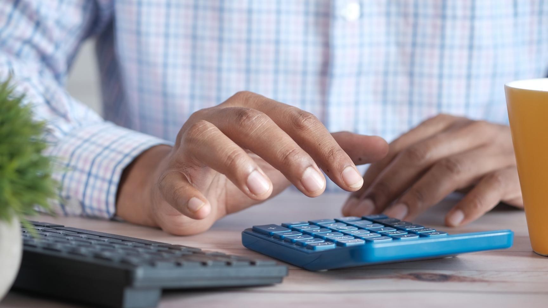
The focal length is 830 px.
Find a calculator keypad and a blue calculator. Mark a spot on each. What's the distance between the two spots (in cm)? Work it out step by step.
Calculator keypad: pixel (348, 232), depth: about 49.3 cm
Blue calculator: pixel (364, 243), depth: about 45.7 cm
Offset across the image: about 0.6 cm
Depth offset = 49.3 - 45.7 = 3.6 cm
Distance = sqrt(offset across the image^2 + depth offset^2) = sqrt(0.6^2 + 3.6^2) = 3.6 cm
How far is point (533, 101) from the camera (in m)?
0.468
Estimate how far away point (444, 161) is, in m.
0.650
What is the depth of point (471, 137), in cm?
67.8
